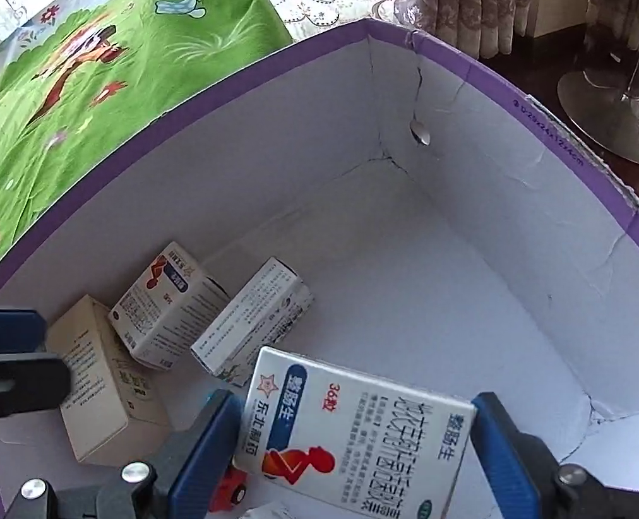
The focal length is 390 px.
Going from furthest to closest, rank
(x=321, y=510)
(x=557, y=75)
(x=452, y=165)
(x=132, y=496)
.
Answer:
(x=557, y=75)
(x=452, y=165)
(x=321, y=510)
(x=132, y=496)

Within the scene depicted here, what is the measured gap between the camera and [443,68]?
168 millimetres

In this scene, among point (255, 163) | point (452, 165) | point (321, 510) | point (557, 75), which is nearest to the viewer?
point (321, 510)

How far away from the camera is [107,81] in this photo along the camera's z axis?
256 millimetres

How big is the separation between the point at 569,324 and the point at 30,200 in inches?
13.21

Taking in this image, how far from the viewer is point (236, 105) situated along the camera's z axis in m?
0.192

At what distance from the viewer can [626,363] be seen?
12.9 centimetres

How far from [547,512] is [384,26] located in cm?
21.3

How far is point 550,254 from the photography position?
16.2 cm

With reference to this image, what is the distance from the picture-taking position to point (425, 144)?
0.752 feet

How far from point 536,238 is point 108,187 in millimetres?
223

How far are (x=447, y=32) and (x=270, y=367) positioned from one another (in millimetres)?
995

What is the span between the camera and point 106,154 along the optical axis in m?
0.197

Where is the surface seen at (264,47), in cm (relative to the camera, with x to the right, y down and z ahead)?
(-3.6, -12.9, 21.1)

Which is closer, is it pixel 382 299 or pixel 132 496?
pixel 132 496

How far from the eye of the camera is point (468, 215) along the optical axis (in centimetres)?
22.2

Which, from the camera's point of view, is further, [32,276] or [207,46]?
[207,46]

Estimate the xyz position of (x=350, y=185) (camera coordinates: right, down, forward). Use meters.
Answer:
(0.021, -0.053, 0.273)

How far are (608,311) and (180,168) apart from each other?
0.227 metres

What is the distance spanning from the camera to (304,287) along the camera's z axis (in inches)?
8.66

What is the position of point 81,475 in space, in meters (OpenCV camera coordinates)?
(-0.159, 0.133, 0.187)

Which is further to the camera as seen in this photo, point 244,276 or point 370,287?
point 244,276

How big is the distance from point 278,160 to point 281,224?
1.94 inches
